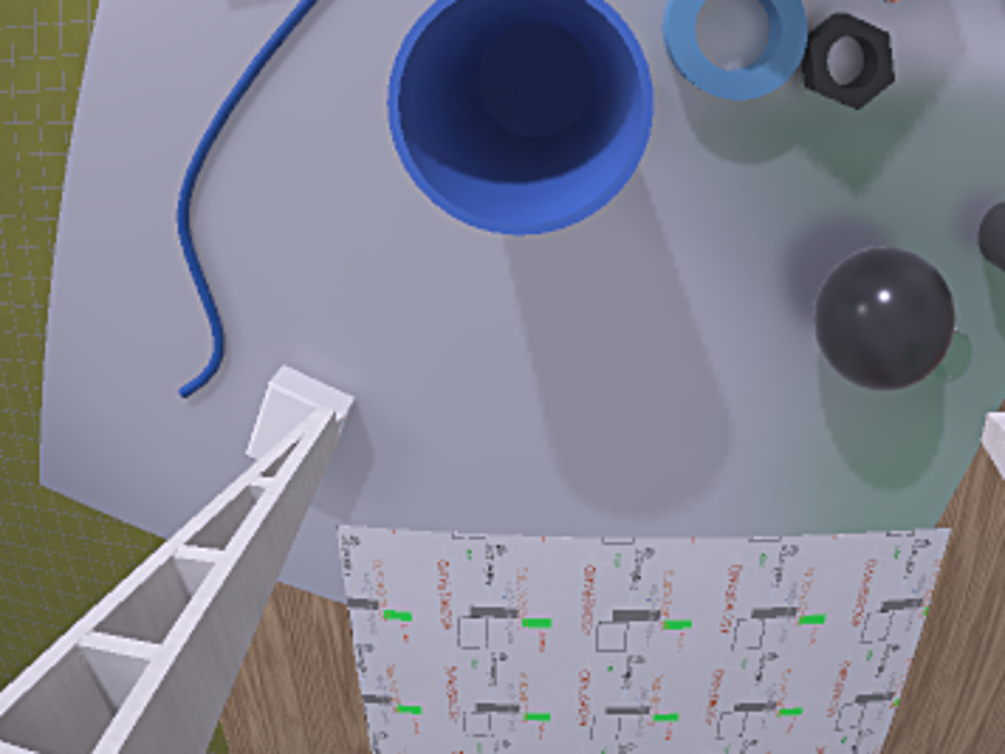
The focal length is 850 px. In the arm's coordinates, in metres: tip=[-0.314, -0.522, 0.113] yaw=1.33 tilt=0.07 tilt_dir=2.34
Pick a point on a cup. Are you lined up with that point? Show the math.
Cup: at (520, 103)
Going straight down, the gripper lands at: (611, 176)
Error right in the image ≈ -0.035 m
Error up in the image ≈ 0.029 m
Image right, in the arm's axes = (cos(yaw), sin(yaw)) = (cos(1.33), sin(1.33)) = (0.238, 0.971)
Image up, in the arm's axes = (-sin(yaw), cos(yaw)) = (-0.971, 0.238)
Move = error right × image right + error up × image up = -0.035 × (0.238, 0.971) + 0.029 × (-0.971, 0.238) = (-0.036, -0.027) m
Goal = tip + move = (-0.314, -0.522) + (-0.036, -0.027) = (-0.350, -0.549) m
Length of the move = √((-0.036)² + (-0.027)²) = 0.045 m
Lined up (within 0.02 m)? 0.045 ≥ 0.02, so no
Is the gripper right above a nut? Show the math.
Nut: at (870, 72)
Going straight down, the gripper lands at: (611, 176)
Error right in the image ≈ 0.098 m
Error up in the image ≈ 0.045 m
Image right, in the arm's axes = (cos(yaw), sin(yaw)) = (cos(1.33), sin(1.33)) = (0.238, 0.971)
Image up, in the arm's axes = (-sin(yaw), cos(yaw)) = (-0.971, 0.238)
Move = error right × image right + error up × image up = 0.098 × (0.238, 0.971) + 0.045 × (-0.971, 0.238) = (-0.020, 0.106) m
Goal = tip + move = (-0.314, -0.522) + (-0.020, 0.106) = (-0.334, -0.416) m
Length of the move = √((-0.020)² + 0.106²) = 0.108 m
Lined up (within 0.02 m)? 0.108 ≥ 0.02, so no
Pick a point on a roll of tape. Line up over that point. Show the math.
Roll of tape: at (780, 21)
Going straight down, the gripper lands at: (611, 176)
Error right in the image ≈ 0.060 m
Error up in the image ≈ 0.062 m
Image right, in the arm's axes = (cos(yaw), sin(yaw)) = (cos(1.33), sin(1.33)) = (0.238, 0.971)
Image up, in the arm's axes = (-sin(yaw), cos(yaw)) = (-0.971, 0.238)
Move = error right × image right + error up × image up = 0.060 × (0.238, 0.971) + 0.062 × (-0.971, 0.238) = (-0.046, 0.073) m
Goal = tip + move = (-0.314, -0.522) + (-0.046, 0.073) = (-0.360, -0.449) m
Length of the move = √((-0.046)² + 0.073²) = 0.086 m
Lined up already (within 0.02 m)? 0.086 ≥ 0.02, so no
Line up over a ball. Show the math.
Ball: at (885, 317)
Going straight down, the gripper lands at: (611, 176)
Error right in the image ≈ 0.096 m
Error up in the image ≈ -0.039 m
Image right, in the arm's axes = (cos(yaw), sin(yaw)) = (cos(1.33), sin(1.33)) = (0.238, 0.971)
Image up, in the arm's axes = (-sin(yaw), cos(yaw)) = (-0.971, 0.238)
Move = error right × image right + error up × image up = 0.096 × (0.238, 0.971) + (-0.039) × (-0.971, 0.238) = (0.061, 0.084) m
Goal = tip + move = (-0.314, -0.522) + (0.061, 0.084) = (-0.253, -0.438) m
Length of the move = √(0.061² + 0.084²) = 0.104 m
Lined up already (within 0.02 m)? 0.104 ≥ 0.02, so no
